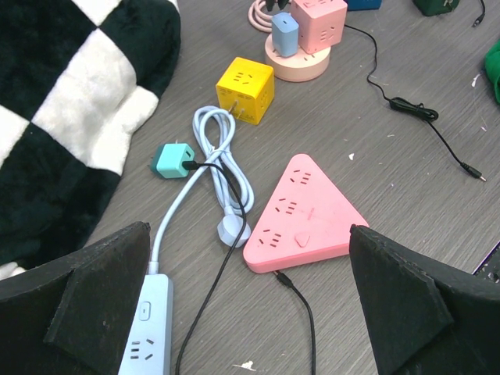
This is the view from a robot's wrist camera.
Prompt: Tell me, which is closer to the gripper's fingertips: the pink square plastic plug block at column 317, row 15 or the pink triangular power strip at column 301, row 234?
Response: the pink triangular power strip

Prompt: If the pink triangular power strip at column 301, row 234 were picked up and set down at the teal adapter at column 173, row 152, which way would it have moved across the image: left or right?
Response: left

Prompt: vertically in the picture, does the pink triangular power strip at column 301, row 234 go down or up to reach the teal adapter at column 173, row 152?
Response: up

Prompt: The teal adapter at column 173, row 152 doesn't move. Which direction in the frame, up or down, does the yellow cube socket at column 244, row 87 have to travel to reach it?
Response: down

